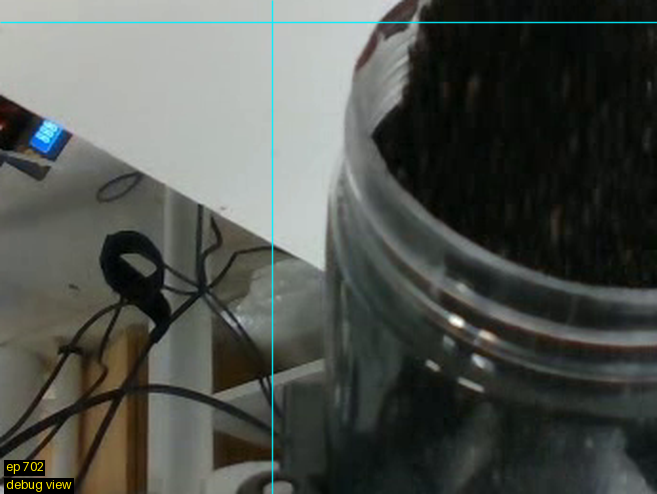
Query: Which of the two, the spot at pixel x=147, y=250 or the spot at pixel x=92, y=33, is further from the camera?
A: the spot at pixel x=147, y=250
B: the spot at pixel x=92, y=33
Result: A
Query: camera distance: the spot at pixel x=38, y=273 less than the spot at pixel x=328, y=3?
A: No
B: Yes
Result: A
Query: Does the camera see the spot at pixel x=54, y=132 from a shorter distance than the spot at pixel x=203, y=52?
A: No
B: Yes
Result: A
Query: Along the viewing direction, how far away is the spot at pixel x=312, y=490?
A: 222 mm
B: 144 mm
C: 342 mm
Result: B
